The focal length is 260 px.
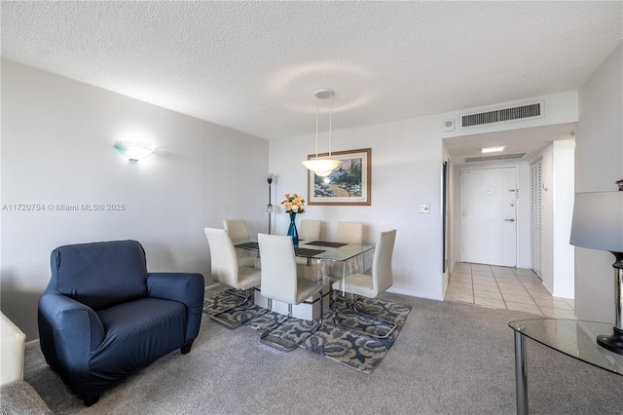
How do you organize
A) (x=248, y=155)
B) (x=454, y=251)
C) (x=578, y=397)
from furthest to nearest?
(x=454, y=251), (x=248, y=155), (x=578, y=397)

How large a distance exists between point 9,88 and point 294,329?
3.28m

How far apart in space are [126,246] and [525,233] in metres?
6.50

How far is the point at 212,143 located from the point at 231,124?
1.35 feet

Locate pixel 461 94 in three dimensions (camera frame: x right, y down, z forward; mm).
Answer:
(1649, -1233, 2867)

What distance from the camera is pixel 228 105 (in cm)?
323

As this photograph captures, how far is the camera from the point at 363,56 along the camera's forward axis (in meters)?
2.13

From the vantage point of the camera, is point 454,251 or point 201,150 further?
point 454,251

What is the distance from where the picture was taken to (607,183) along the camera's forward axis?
2.16 m

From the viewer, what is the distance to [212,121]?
386 cm

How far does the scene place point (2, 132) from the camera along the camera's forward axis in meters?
2.17

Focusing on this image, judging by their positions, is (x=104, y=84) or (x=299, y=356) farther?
(x=104, y=84)

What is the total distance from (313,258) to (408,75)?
1942 mm

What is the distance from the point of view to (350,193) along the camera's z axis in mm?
4164

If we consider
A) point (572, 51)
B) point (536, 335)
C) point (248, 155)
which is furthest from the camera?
point (248, 155)

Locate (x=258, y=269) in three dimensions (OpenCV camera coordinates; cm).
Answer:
(-65, 76, 320)

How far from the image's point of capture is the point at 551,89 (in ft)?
8.90

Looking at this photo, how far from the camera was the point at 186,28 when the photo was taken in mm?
1821

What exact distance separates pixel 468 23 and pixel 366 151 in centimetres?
231

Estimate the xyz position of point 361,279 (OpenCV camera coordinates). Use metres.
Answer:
(0.53, 0.75, 2.74)

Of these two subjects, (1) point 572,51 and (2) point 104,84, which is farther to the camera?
(2) point 104,84

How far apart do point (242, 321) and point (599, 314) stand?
10.8ft

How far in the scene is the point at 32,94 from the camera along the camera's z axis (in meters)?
2.32
